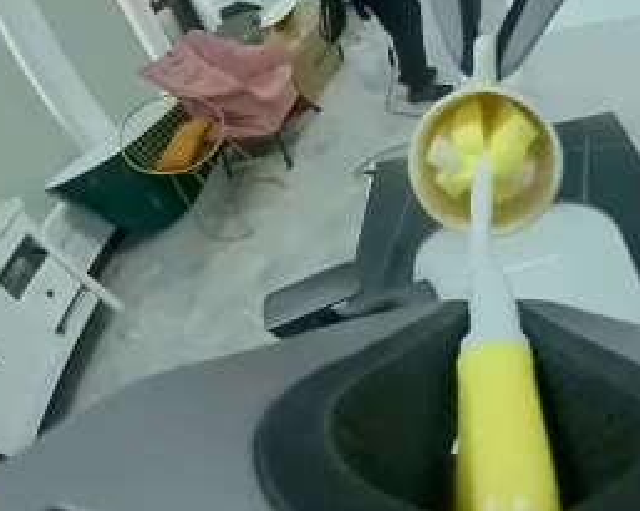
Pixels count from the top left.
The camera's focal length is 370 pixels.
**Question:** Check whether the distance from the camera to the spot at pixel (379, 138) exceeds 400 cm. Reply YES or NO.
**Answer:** NO.

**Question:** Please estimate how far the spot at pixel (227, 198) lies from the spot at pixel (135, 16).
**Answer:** Roughly 189 cm.

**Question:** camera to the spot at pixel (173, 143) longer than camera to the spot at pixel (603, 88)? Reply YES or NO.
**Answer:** YES.

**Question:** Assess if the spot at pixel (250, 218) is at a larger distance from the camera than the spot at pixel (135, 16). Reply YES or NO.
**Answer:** NO.

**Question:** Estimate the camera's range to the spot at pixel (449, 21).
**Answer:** Roughly 17 cm.

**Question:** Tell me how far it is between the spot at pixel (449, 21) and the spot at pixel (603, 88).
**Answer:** Roughly 161 cm.

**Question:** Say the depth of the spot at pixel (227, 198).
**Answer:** Roughly 252 cm.

